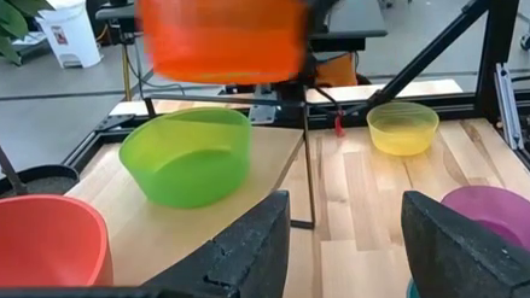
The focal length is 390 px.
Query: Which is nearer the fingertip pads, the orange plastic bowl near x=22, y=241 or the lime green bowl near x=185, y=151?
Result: Of the orange plastic bowl near x=22, y=241 and the lime green bowl near x=185, y=151, the manipulator's fingertips sit nearer to the orange plastic bowl.
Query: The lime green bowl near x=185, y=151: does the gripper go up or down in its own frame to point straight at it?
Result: In the gripper's frame, the vertical direction toward the lime green bowl near x=185, y=151 is down.
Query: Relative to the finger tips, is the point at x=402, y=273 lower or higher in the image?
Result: The point at x=402, y=273 is lower in the image.
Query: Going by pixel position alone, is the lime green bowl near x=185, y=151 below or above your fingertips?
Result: The lime green bowl near x=185, y=151 appears above the fingertips in the frame.
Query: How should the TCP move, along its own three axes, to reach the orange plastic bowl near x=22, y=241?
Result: In the end effector's own frame, reaching the orange plastic bowl near x=22, y=241 takes a move of 20.0 cm left, 9.4 cm down and 11.8 cm forward.
